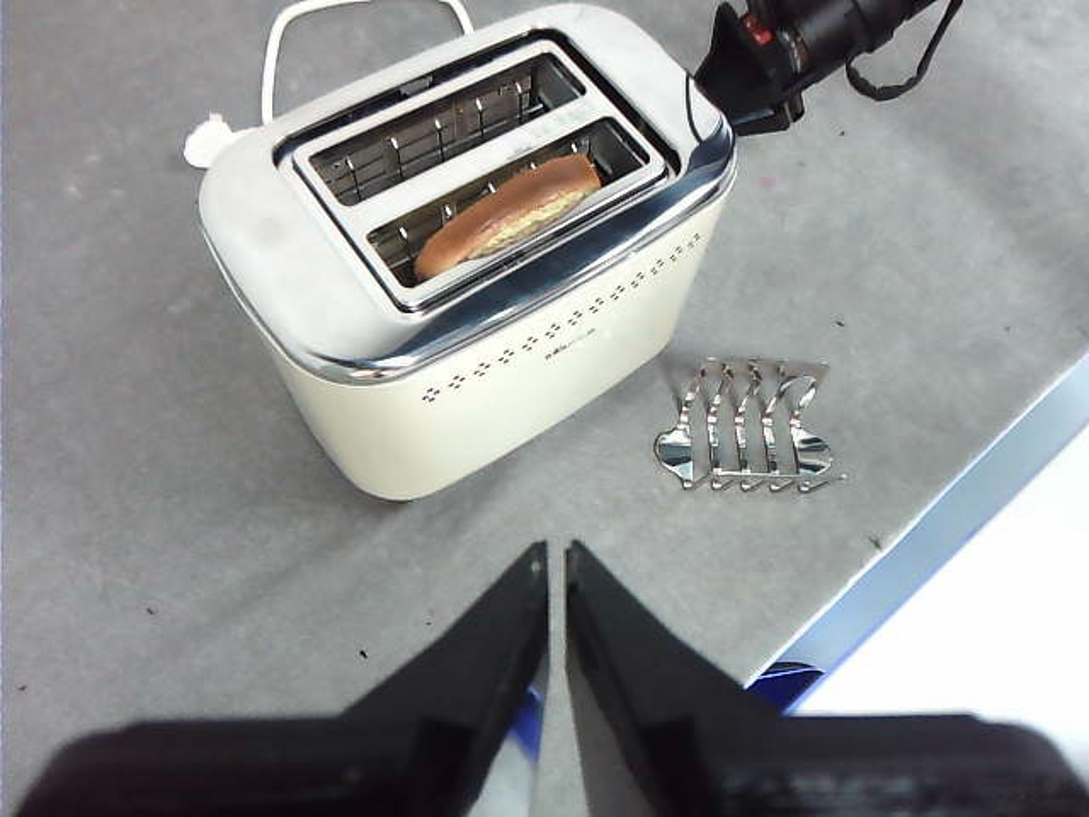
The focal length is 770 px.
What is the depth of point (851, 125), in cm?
64.8
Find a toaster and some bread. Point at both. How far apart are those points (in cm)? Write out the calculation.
Toaster: pixel (417, 382), depth ≈ 33.2 cm
Bread: pixel (528, 203), depth ≈ 35.3 cm
Offset in the image plane ≈ 9.5 cm
Depth offset = 35.3 - 33.2 = 2.1 cm
Total distance = sqrt(offset in the image plane^2 + depth offset^2) = sqrt(9.5^2 + 2.1^2) = 9.7 cm
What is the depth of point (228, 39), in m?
0.65
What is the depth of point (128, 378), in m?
0.51
